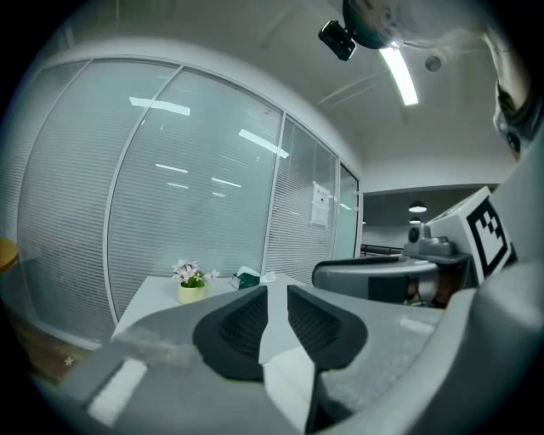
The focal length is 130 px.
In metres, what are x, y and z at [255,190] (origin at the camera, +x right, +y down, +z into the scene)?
(-0.140, -0.225, 0.935)

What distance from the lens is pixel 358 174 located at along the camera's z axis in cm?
198.6

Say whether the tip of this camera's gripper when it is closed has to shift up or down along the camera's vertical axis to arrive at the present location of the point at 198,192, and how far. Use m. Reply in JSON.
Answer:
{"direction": "up", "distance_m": 0.229}

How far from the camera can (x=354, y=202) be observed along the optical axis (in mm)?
1937

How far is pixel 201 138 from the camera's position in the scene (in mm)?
693

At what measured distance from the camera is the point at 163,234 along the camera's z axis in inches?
23.55

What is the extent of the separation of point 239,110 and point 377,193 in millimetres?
2405

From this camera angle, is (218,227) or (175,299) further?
(218,227)

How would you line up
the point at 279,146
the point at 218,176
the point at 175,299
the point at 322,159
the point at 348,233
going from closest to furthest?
the point at 175,299 < the point at 218,176 < the point at 279,146 < the point at 322,159 < the point at 348,233

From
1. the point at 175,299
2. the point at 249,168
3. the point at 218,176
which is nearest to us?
the point at 175,299

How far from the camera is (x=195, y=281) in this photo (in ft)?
1.494

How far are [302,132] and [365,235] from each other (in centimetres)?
437.5

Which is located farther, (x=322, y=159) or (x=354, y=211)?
(x=354, y=211)

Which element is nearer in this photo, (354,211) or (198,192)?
(198,192)

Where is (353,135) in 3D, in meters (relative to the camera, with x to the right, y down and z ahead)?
(1.538, -1.666, 1.987)

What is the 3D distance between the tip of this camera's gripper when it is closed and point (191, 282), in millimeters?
529

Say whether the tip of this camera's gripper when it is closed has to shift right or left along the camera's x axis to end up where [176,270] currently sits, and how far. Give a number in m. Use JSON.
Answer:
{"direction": "left", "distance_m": 0.422}

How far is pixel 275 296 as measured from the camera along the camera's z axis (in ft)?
2.074

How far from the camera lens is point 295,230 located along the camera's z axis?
3.794 feet

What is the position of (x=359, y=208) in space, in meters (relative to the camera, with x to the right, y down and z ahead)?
(1.529, -0.219, 2.030)

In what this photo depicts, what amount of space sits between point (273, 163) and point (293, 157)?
0.262m

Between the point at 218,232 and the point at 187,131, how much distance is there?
70.7 cm

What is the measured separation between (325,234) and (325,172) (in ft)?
2.509

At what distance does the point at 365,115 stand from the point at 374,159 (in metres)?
0.895

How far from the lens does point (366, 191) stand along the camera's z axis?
2.008m

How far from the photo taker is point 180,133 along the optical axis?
24.18 inches

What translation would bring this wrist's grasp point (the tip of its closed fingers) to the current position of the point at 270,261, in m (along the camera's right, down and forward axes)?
(-0.035, 0.274, 0.896)
